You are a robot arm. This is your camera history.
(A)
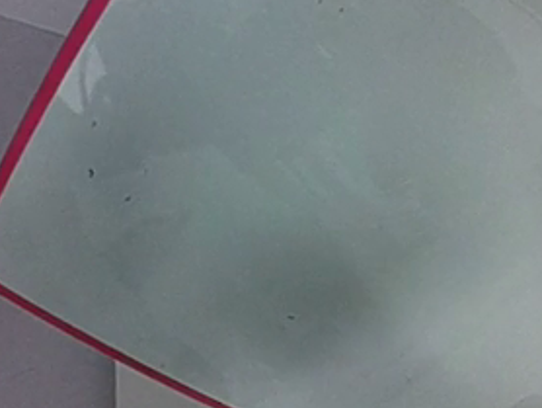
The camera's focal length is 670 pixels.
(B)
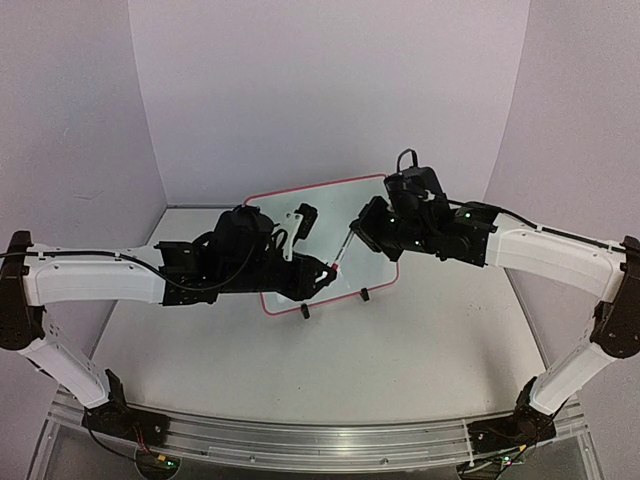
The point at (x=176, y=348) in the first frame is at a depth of 29.4 cm.
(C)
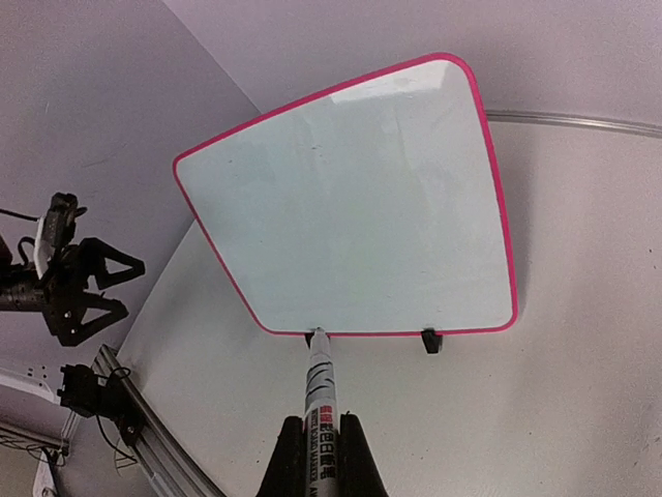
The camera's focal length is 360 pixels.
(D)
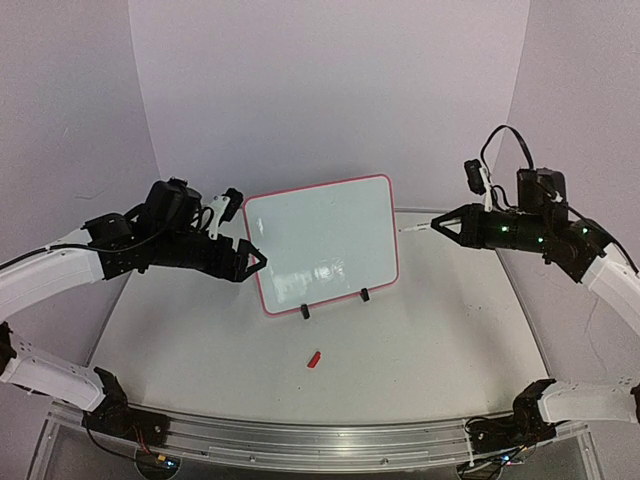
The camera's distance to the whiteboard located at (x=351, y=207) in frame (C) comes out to 32.6 cm.
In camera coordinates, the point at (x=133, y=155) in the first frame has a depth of 22.0 cm.
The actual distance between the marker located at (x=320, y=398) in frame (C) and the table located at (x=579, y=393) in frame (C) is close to 33.5 cm.
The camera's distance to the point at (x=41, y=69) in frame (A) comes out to 79.0 cm.
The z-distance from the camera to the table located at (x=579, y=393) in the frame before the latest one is 27.9 cm.
